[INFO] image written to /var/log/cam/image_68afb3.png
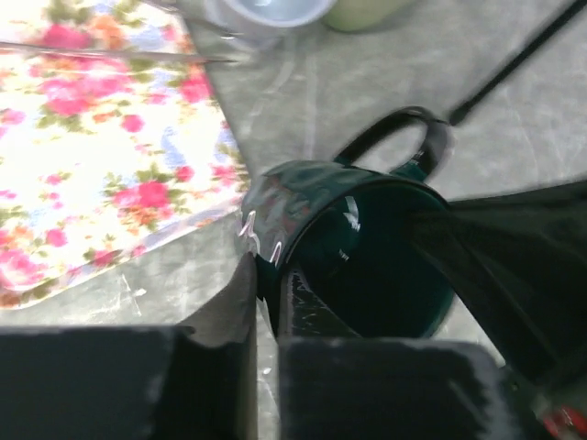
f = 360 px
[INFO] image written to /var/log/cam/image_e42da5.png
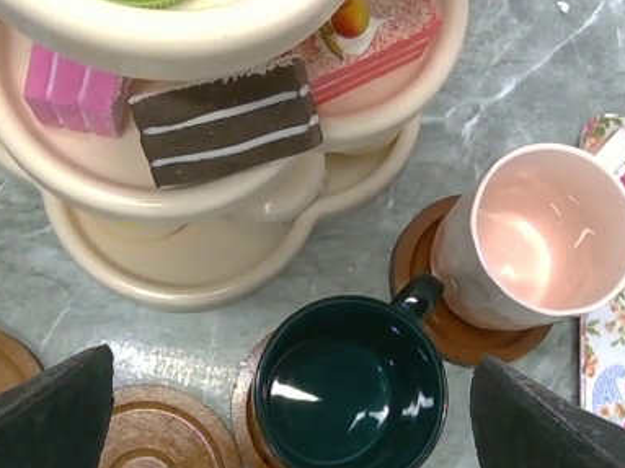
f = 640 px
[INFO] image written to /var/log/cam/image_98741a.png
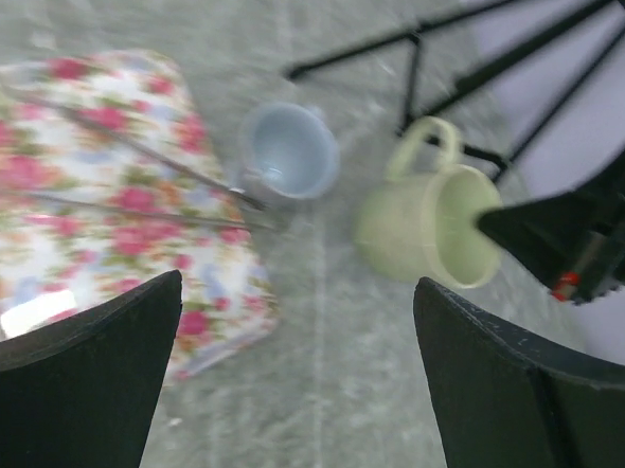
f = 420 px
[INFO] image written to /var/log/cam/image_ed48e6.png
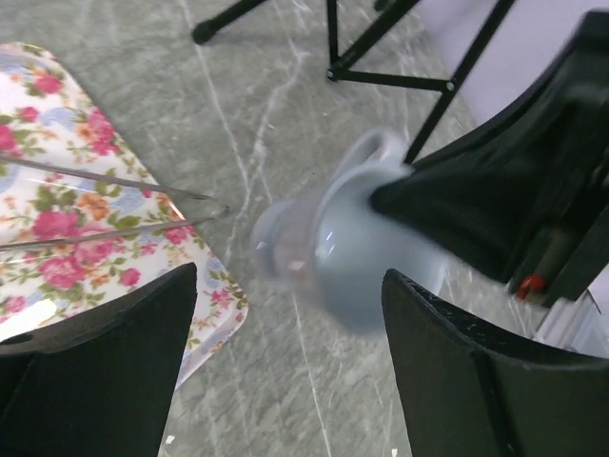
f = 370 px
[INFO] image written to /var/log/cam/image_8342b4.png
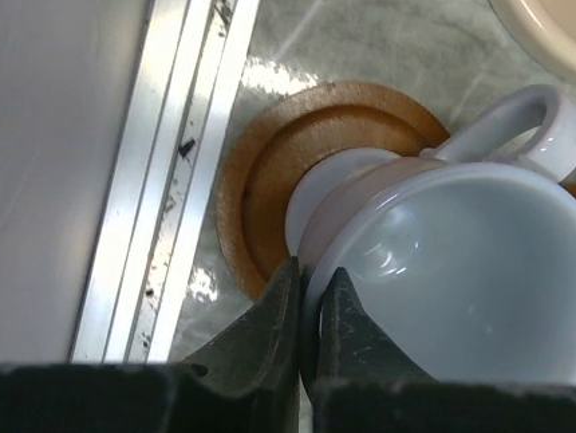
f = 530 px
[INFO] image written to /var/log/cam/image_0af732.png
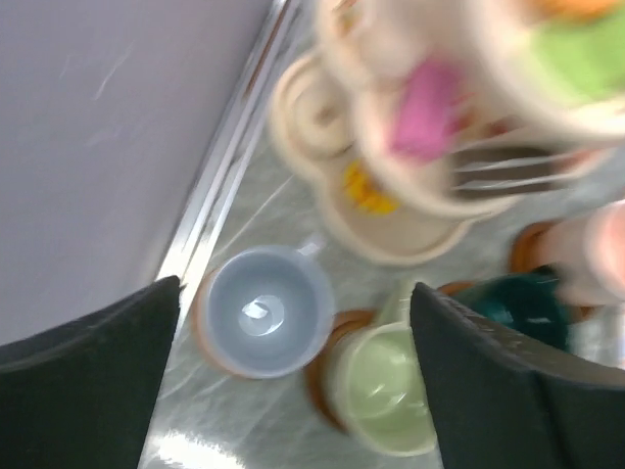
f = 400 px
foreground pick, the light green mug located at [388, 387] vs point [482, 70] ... Point [482, 70]
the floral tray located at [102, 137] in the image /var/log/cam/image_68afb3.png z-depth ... 27.4 centimeters
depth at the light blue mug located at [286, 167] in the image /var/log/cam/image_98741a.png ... 43.5 centimeters
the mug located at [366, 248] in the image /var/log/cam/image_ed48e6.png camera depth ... 20.4 centimeters
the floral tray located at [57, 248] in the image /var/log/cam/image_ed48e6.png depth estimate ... 29.1 centimeters
